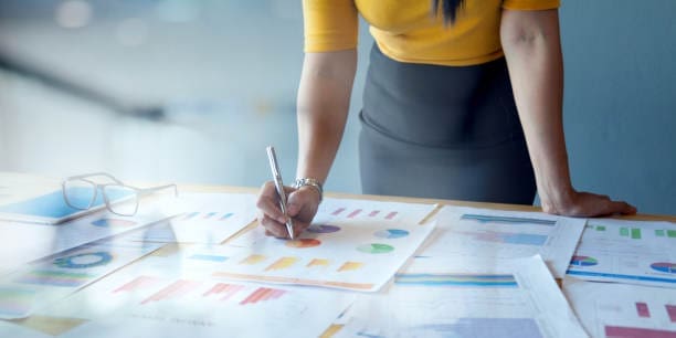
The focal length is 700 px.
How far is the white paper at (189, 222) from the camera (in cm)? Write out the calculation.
Endpoints: (125, 237), (254, 196)
Physical span ≈ 18.3 cm
Span in the image = sqrt((254 - 125)^2 + (237 - 196)^2) = 135 px
Depth = focal length * physical span / span in the image = 700 * 18.3 / 135 = 94.9 cm
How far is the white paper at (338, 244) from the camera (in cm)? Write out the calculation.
Endpoints: (225, 242), (412, 255)
Physical span ≈ 21.1 cm
Span in the image = sqrt((412 - 225)^2 + (255 - 242)^2) = 187 px
Depth = focal length * physical span / span in the image = 700 * 21.1 / 187 = 79.0 cm
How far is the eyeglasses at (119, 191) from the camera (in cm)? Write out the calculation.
Endpoints: (61, 187), (177, 203)
Physical span ≈ 17.6 cm
Span in the image = sqrt((177 - 61)^2 + (203 - 187)^2) = 117 px
Depth = focal length * physical span / span in the image = 700 * 17.6 / 117 = 105.3 cm
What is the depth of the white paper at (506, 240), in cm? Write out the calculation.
Endpoints: (407, 268), (585, 220)
Physical span ≈ 22.2 cm
Span in the image = sqrt((585 - 407)^2 + (268 - 220)^2) = 184 px
Depth = focal length * physical span / span in the image = 700 * 22.2 / 184 = 84.5 cm
